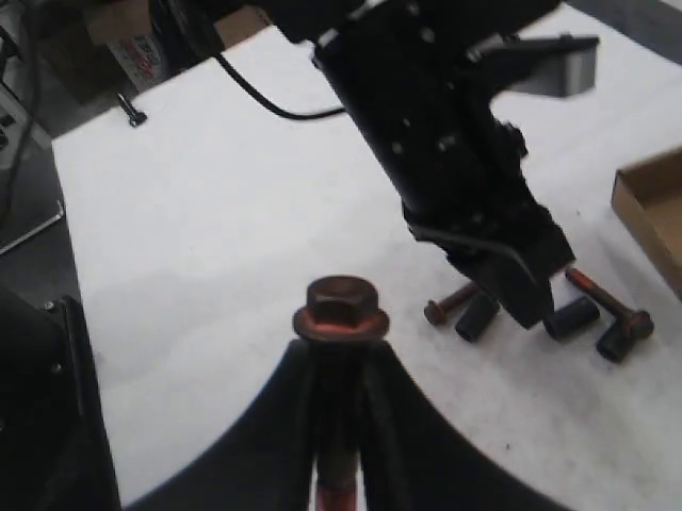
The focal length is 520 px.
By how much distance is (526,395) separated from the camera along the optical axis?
0.353m

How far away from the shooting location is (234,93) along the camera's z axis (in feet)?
2.103

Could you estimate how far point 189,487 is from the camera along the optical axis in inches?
2.49

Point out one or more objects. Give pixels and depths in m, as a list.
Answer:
- bolt (341,309): 0.108 m

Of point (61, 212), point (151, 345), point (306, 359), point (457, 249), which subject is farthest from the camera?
point (61, 212)

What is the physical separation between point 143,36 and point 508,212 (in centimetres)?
185.6

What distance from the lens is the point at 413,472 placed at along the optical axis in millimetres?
68

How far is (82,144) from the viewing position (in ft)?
2.170

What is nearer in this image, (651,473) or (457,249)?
(457,249)

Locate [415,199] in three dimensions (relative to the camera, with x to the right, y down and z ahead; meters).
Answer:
(0.038, -0.017, 0.270)

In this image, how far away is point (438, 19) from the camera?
0.239 metres

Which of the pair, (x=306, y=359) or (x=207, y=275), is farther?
(x=207, y=275)

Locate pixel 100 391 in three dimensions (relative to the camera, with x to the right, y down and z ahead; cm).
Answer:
(-20.2, 13.3, 44.1)

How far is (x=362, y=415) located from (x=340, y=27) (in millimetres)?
186

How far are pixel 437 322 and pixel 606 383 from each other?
0.383ft

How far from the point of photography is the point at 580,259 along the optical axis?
39.9 centimetres

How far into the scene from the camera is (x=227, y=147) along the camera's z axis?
0.585 m

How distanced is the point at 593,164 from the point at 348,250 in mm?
220
